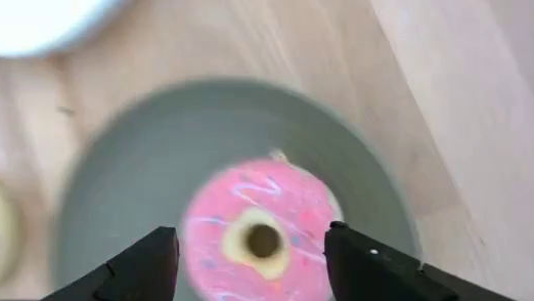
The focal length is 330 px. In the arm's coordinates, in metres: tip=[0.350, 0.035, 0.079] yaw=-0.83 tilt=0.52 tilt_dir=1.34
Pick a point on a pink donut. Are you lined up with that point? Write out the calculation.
Pink donut: at (266, 186)
Where the gripper would land: (272, 224)
Offset right in the image ≈ -0.002 m
Offset up in the image ≈ 0.017 m
Image right, in the arm's axes = (cos(yaw), sin(yaw)) = (cos(-0.83), sin(-0.83)) = (0.675, -0.738)
Image up, in the arm's axes = (-sin(yaw), cos(yaw)) = (0.738, 0.675)
Move = offset right · image right + offset up · image up = -0.002 · (0.675, -0.738) + 0.017 · (0.738, 0.675) = (0.011, 0.013) m
New position = tip + move = (0.350, 0.035) + (0.011, 0.013) = (0.361, 0.048) m
Distance to move = √(0.011² + 0.013²) = 0.017 m
Lined up (within 0.02 m)? 0.017 < 0.02, so yes
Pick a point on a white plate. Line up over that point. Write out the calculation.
White plate: at (9, 24)
Where the gripper would land: (272, 224)
Offset right in the image ≈ -0.176 m
Offset up in the image ≈ 0.128 m
Image right, in the arm's axes = (cos(yaw), sin(yaw)) = (cos(-0.83), sin(-0.83)) = (0.675, -0.738)
Image up, in the arm's axes = (-sin(yaw), cos(yaw)) = (0.738, 0.675)
Move = offset right · image right + offset up · image up = -0.176 · (0.675, -0.738) + 0.128 · (0.738, 0.675) = (-0.024, 0.216) m
New position = tip + move = (0.350, 0.035) + (-0.024, 0.216) = (0.326, 0.251) m
Distance to move = √((-0.024)² + 0.216²) = 0.217 m
Lined up before moving (within 0.02 m)? 0.217 ≥ 0.02, so no
